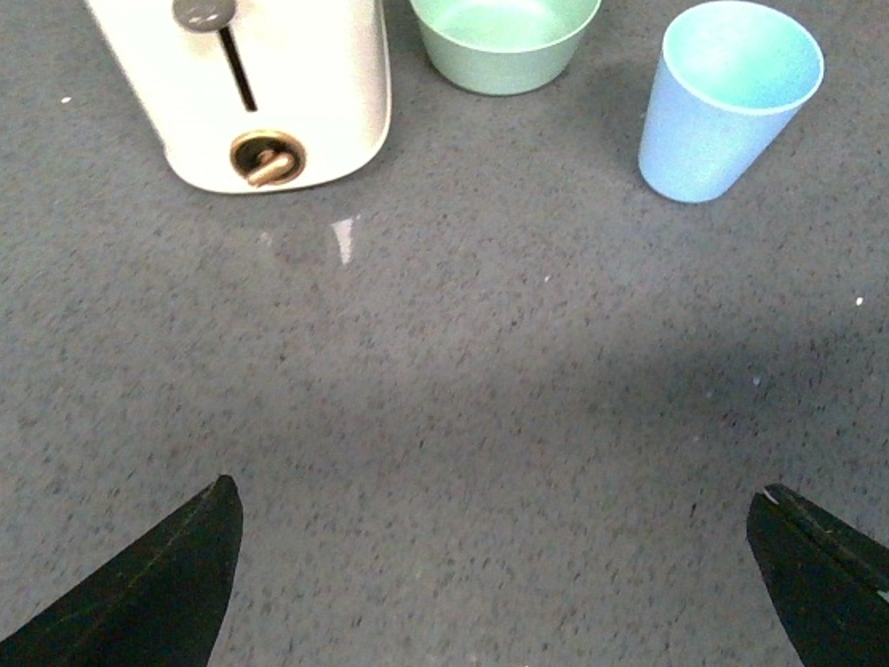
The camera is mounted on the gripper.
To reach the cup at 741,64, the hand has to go right.
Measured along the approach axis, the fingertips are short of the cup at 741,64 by 30 cm.
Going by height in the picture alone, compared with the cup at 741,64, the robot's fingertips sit lower.
